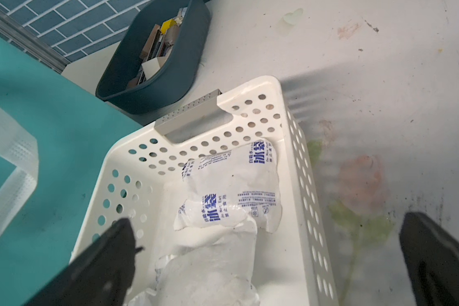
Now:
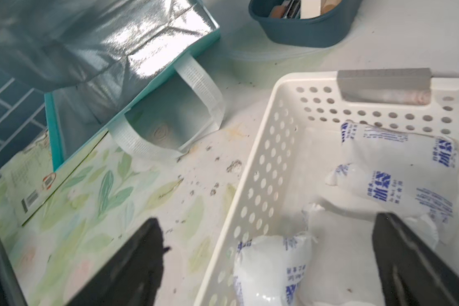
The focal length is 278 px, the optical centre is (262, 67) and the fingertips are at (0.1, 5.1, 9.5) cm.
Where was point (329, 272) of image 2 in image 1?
out of view
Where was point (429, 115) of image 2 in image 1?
[238, 126]
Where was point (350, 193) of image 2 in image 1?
[198, 227]
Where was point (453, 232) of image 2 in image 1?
[277, 218]
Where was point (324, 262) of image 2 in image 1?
out of view
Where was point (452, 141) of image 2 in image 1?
[265, 139]
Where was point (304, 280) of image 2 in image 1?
out of view
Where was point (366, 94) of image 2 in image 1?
[188, 131]
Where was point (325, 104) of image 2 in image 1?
[162, 155]
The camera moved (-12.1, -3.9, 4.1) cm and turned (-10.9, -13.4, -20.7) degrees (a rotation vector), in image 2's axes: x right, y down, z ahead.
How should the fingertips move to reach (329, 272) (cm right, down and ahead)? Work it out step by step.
In image 1: out of view, so can't triangulate
Depth by eye ≈ 21.5 cm
Right of the camera ≈ 5.1 cm
Down from the camera ≈ 14.8 cm
Offset = (right, down, depth) - fingertips = (5.1, 14.8, 21.5) - (0.1, 5.1, 9.5) = (5.0, 9.7, 12.0) cm
Would the fingertips close on that exact spot? no
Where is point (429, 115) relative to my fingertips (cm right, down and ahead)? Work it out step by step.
In image 1: (238, 126)
Lens distortion: small
Corrected for the turn = (238, 126) rotated by (10.9, 13.4, 20.7) degrees = (292, 73)
Parallax in x = 292 - 429 = -137 px
Pixels from centre = 292 - 262 = 30 px
Depth = (focal length * move right - pixels from centre * move ahead) / parallax = (278 * (-12.1) - 30 * 4.1) / (-137) = (-3363.8 - 123) / (-137) = -3486.8 / (-137) = 25.5 cm
Right of the camera ≈ 15.4 cm
Down from the camera ≈ 4.0 cm
Offset = (right, down, depth) - fingertips = (15.4, 4.0, 25.5) - (0.1, 5.1, 9.5) = (15.3, -1.1, 16.0) cm
Would the fingertips close on that exact spot? no
